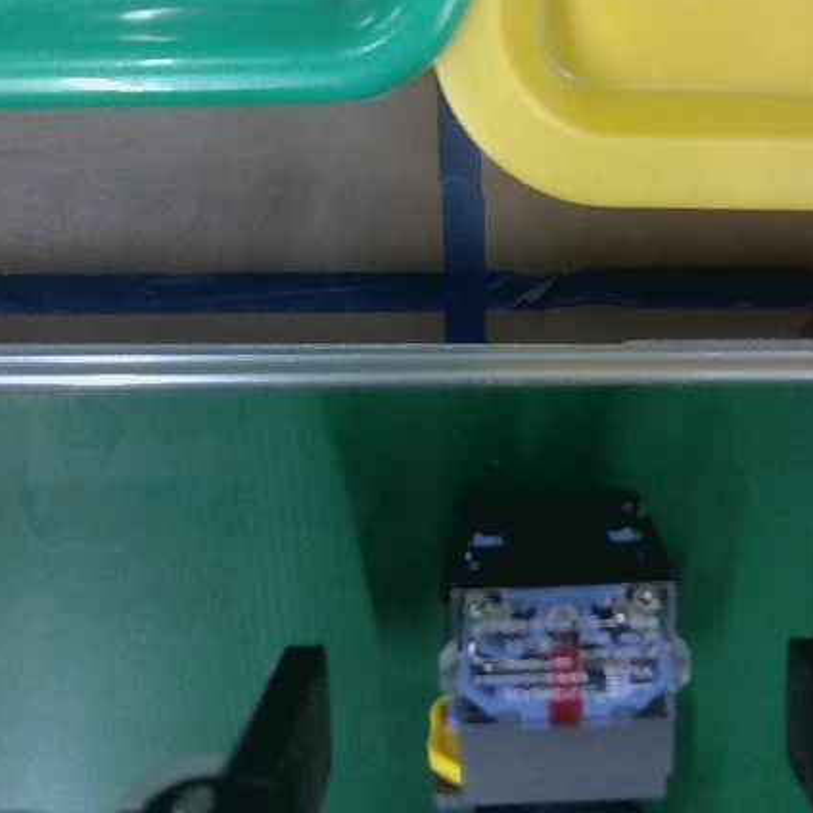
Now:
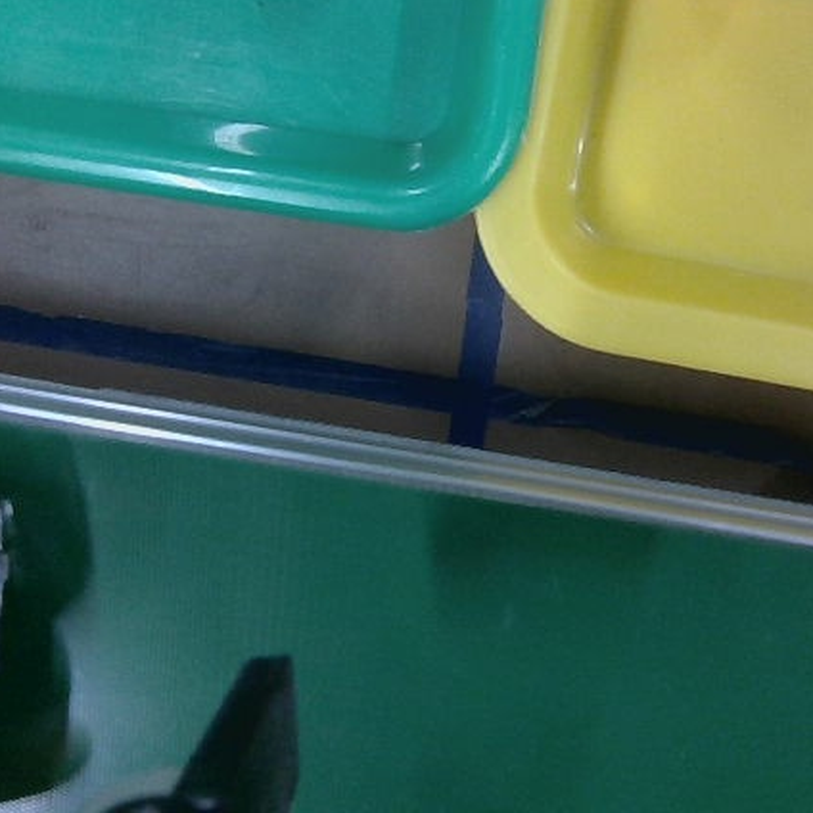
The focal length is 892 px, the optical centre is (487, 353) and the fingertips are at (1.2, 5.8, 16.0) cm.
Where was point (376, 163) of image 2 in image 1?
[313, 28]
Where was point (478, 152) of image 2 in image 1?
out of view
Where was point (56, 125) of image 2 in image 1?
out of view
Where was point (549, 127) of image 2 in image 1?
out of view
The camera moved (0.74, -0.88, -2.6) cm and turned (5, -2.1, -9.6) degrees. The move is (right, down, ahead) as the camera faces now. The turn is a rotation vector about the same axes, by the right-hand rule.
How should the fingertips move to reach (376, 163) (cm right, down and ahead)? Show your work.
Same point in image 1: (313, 28)
Lens distortion: small
With the camera's turn undone = (313, 28) rotated by (-5, 2.1, 9.6) degrees = (399, 94)
Shift in y = 94 - 163 = -69 px
Pixels from centre = 94 - 353 = -259 px
Depth = (focal length × move down - pixels from centre × move ahead) / shift = (892 × (-0.88) - (-259) × (-2.6)) / (-69) = (-784.96 - 673.4) / (-69) = -1458.36 / (-69) = 21.1 cm
Right of the camera = (x - centre x) × depth / focal length = (376 - 487) × 21.1 / 892 = -2.6 cm
Down from the camera = (y - centre y) × depth / focal length = (163 - 353) × 21.1 / 892 = -4.5 cm
From the fingertips = (right, down, depth) - fingertips = (-2.6, -4.5, 21.1) - (1.2, 5.8, 16.0) = (-3.8, -10.3, 5.1) cm
Between the fingers? no
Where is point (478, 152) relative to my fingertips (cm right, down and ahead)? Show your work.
Same point in image 1: out of view, so can't triangulate
Estimated depth ≈ 19.7 cm
Right of the camera = (x - centre x) × depth / focal length = (478 - 487) × 19.7 / 892 = -0.2 cm
Down from the camera = (y - centre y) × depth / focal length = (152 - 353) × 19.7 / 892 = -4.4 cm
From the fingertips = (right, down, depth) - fingertips = (-0.2, -4.4, 19.7) - (1.2, 5.8, 16.0) = (-1.4, -10.2, 3.7) cm
Between the fingers? no
